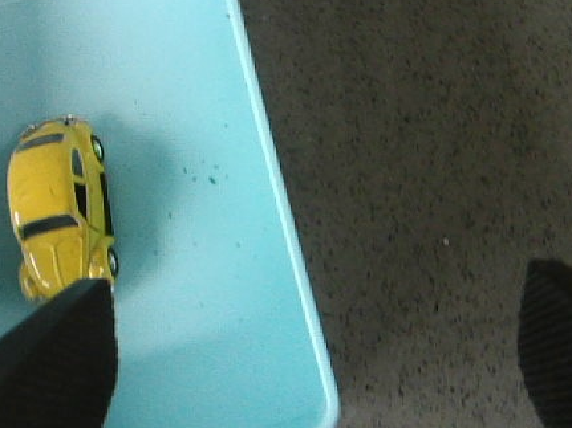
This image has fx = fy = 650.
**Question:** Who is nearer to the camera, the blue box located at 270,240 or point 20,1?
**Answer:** the blue box located at 270,240

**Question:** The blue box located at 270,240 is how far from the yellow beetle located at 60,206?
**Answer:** 109 mm

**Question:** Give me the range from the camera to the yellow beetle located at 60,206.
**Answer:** 346 mm

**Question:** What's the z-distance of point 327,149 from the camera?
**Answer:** 379 mm

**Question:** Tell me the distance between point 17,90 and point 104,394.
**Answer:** 356 mm

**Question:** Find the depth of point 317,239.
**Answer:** 365 mm

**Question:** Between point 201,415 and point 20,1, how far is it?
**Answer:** 287 mm

